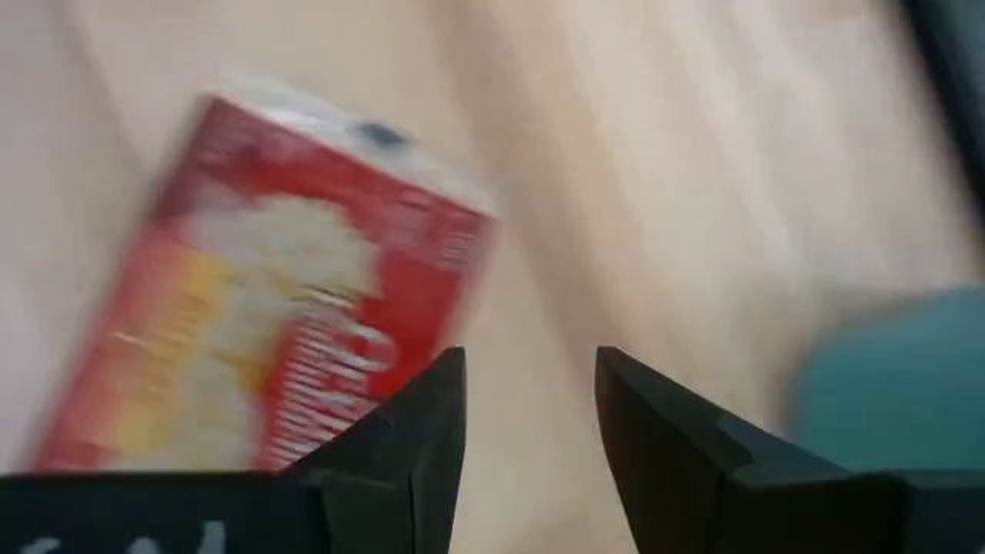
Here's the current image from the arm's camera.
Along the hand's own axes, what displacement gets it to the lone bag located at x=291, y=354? Left by 74 mm; down by 24 mm; forward by 47 mm
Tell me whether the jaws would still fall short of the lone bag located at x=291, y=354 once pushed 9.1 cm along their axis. No
